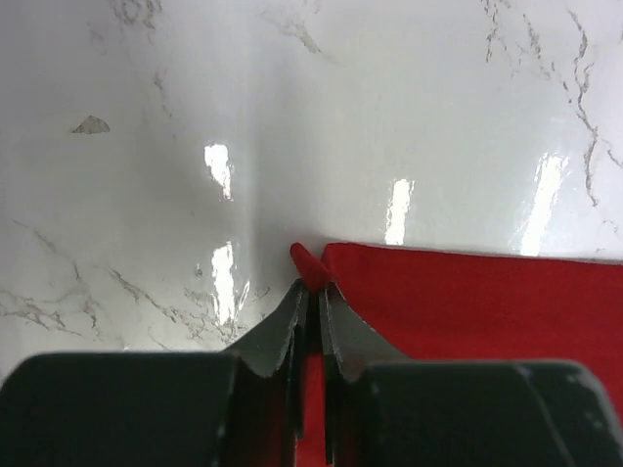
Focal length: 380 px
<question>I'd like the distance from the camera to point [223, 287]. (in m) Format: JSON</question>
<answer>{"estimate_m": 0.150}</answer>
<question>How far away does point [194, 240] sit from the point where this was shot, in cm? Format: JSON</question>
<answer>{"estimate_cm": 14.3}</answer>
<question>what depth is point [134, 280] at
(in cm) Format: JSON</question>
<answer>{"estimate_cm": 14.8}</answer>
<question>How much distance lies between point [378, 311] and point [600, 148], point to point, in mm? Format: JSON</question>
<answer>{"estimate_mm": 101}</answer>
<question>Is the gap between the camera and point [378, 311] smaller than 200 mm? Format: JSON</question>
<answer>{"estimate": true}</answer>
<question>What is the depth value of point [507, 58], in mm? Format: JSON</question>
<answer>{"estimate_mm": 123}</answer>
